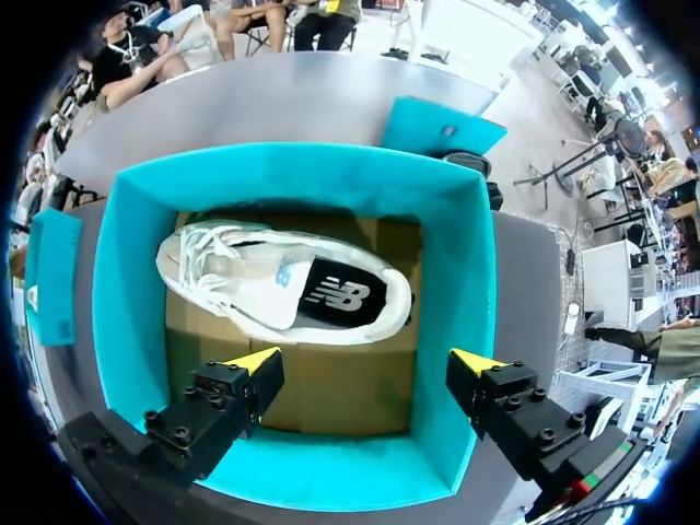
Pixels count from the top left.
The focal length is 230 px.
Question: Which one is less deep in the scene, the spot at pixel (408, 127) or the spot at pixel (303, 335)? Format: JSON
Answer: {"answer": "spot at pixel (303, 335)"}

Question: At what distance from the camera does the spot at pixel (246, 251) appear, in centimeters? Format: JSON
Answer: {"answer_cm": 17.4}

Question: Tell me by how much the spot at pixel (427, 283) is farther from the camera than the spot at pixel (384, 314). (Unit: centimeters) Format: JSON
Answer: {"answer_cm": 10.6}

